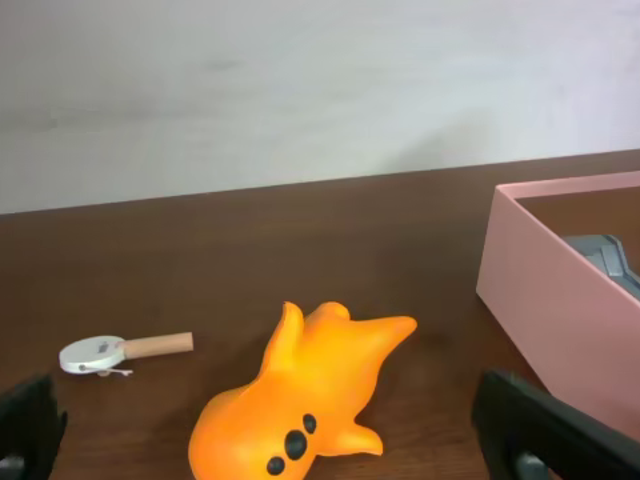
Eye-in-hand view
When packing items in order from the camera's right side to its left side, would the gripper be packed before the tan wooden handle?
yes
If this image were projected onto a see-through screen, is the tan wooden handle on the right or left for viewers on the projector's side?
left
If the camera faces along -z, as in OpenGL, which would have the smaller z coordinate, the tan wooden handle or the orange toy?
the tan wooden handle
